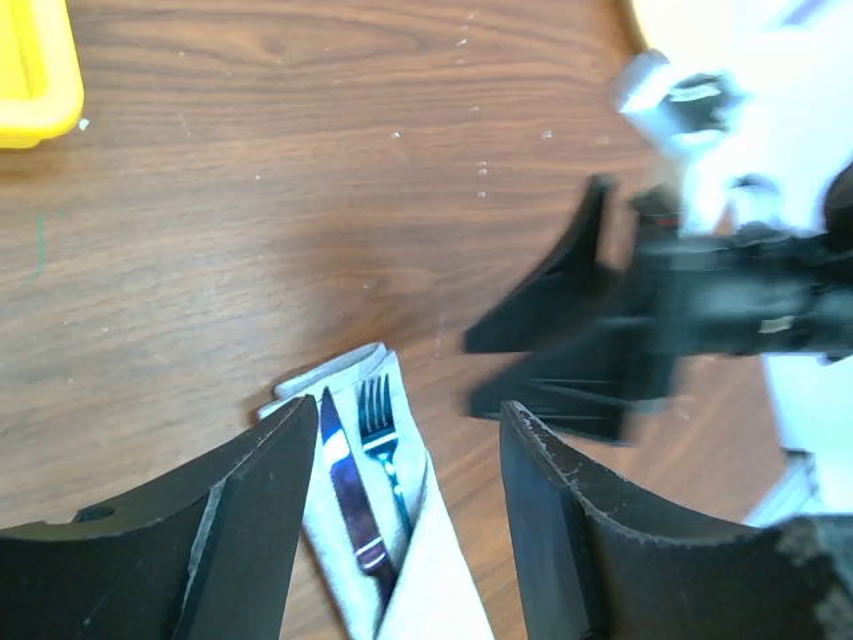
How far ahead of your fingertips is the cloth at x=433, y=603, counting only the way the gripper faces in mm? 5 millimeters.
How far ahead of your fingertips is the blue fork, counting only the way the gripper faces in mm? 85 millimeters.
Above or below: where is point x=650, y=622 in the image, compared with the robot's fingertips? Below.
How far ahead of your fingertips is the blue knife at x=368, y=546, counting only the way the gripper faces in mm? 28 millimeters.
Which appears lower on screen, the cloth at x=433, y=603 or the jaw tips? The cloth at x=433, y=603.
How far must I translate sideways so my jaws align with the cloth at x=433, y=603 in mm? Right by 7 millimeters.
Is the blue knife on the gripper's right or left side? Left.
